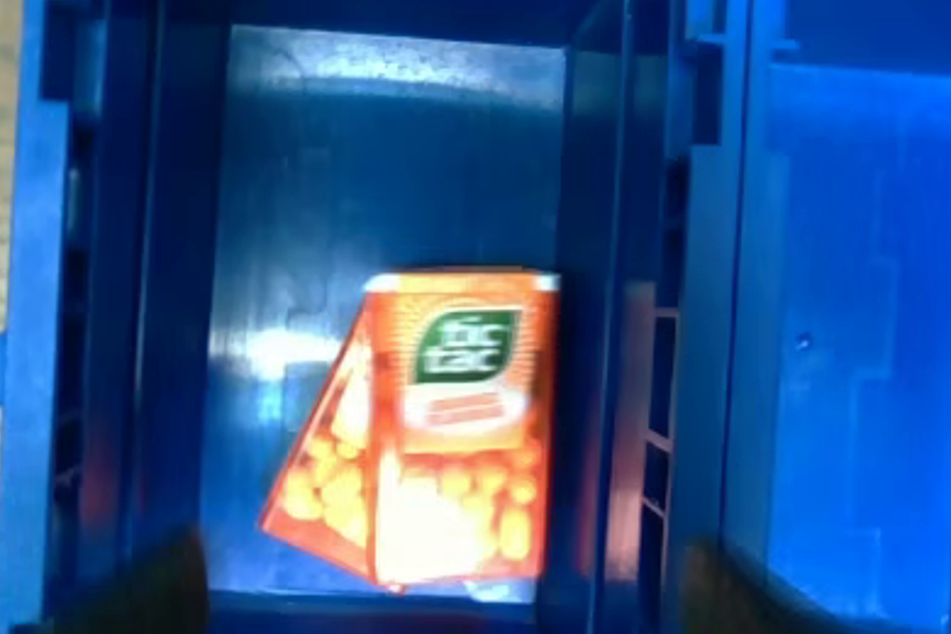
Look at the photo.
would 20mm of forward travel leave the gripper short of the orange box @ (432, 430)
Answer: yes
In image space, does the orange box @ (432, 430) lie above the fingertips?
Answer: yes
